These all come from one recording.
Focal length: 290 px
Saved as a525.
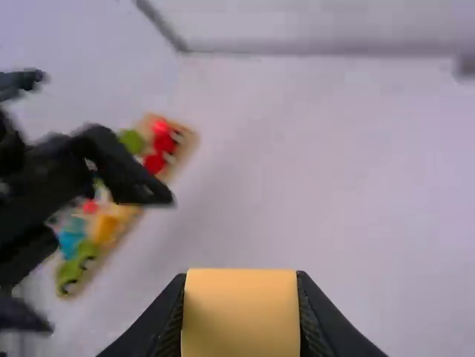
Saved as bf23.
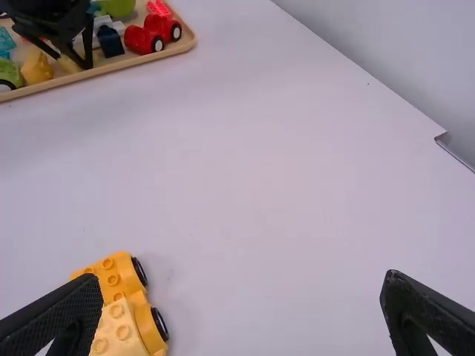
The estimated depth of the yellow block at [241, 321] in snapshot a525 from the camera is 0.080 m.
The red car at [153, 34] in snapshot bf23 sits 0.451 m from the camera.
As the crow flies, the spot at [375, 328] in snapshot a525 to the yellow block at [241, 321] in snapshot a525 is 0.193 m.
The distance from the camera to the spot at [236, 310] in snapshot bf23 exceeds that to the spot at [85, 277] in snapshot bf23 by 0.153 m.
